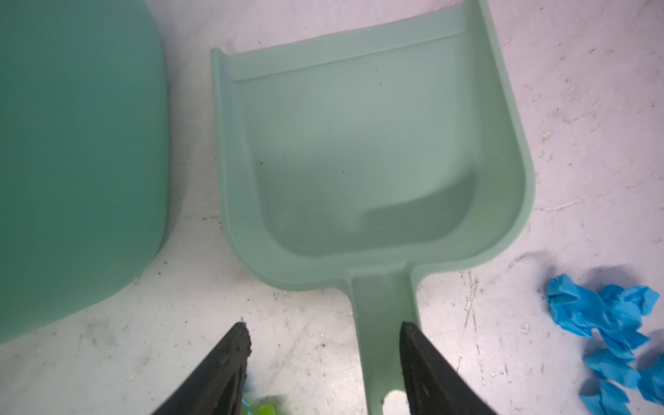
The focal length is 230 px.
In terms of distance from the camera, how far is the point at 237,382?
0.277ft

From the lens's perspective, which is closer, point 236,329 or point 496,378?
point 236,329

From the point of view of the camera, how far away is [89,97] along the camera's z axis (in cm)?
9.1

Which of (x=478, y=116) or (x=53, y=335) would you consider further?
(x=53, y=335)

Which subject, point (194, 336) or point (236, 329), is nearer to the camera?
point (236, 329)

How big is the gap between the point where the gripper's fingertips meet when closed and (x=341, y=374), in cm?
5.6

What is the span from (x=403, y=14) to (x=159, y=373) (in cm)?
24.7

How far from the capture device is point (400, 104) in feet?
0.428

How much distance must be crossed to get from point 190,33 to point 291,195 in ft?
0.375

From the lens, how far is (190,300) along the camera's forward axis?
5.63 inches

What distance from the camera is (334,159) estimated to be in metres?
0.134

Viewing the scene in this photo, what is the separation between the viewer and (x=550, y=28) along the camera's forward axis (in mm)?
123

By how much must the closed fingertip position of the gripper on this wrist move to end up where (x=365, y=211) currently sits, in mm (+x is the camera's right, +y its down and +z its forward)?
(23, -47, 38)

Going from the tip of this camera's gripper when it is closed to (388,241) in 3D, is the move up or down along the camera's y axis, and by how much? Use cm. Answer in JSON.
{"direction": "up", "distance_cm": 3.1}

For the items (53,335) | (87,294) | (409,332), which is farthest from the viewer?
(53,335)

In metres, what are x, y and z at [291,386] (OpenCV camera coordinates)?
(-0.020, 0.099, 0.135)

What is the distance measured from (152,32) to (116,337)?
173 mm

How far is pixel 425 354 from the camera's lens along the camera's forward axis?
0.076 m

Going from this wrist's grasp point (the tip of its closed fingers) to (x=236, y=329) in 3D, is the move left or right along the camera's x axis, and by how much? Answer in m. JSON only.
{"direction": "left", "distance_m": 0.033}

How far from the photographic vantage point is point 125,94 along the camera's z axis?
0.108 metres

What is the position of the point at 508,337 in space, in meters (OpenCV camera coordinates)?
(0.096, 0.066, 0.123)

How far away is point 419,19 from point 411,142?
0.064 metres

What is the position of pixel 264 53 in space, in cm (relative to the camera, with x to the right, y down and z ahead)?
(-3.7, -8.4, 14.0)

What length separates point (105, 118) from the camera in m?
0.099

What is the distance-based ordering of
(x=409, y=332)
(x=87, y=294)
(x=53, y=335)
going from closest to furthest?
(x=409, y=332), (x=87, y=294), (x=53, y=335)

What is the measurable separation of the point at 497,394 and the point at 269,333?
126mm

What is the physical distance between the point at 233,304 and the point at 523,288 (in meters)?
0.161
